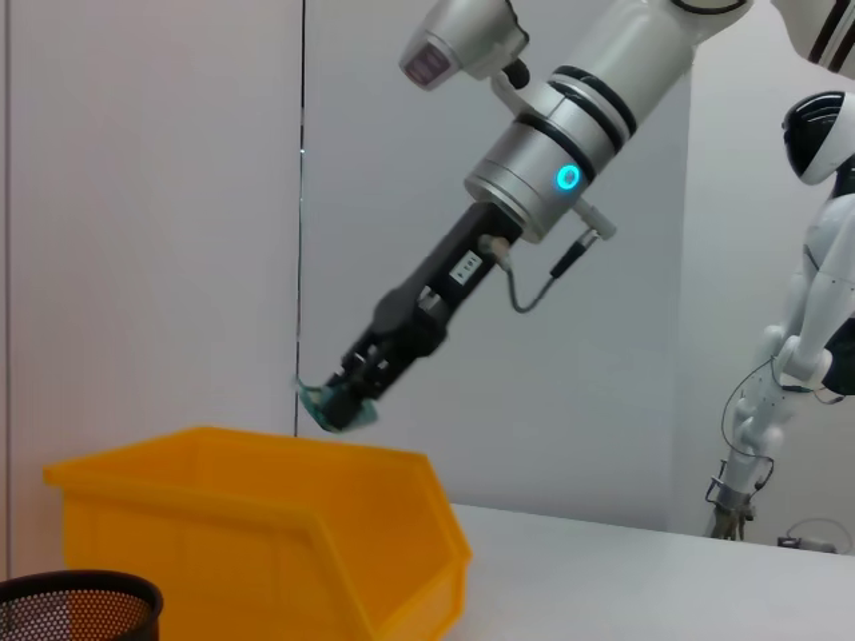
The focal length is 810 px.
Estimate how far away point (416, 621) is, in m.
0.441
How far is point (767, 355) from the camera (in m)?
2.026
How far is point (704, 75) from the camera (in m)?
2.226
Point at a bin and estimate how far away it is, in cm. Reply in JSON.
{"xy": [269, 536], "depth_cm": 42.0}
